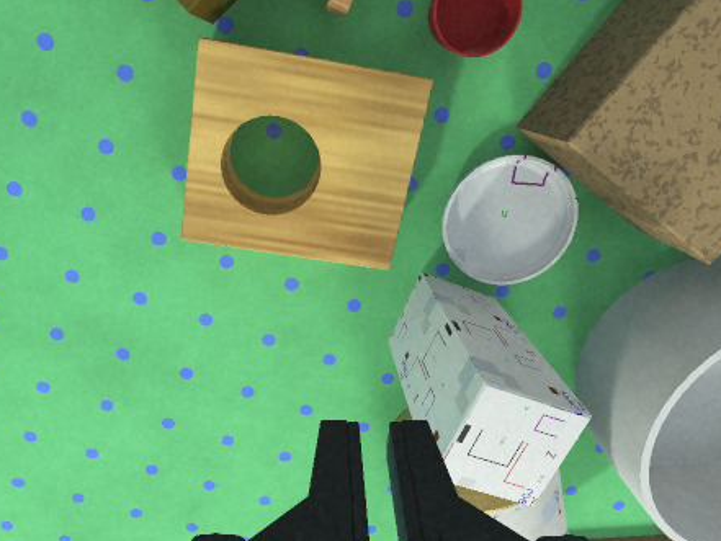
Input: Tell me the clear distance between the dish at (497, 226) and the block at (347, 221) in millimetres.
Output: 23
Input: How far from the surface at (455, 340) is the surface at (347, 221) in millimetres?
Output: 61
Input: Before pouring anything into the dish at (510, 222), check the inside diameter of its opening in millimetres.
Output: 57
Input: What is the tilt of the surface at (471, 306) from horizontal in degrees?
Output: 90
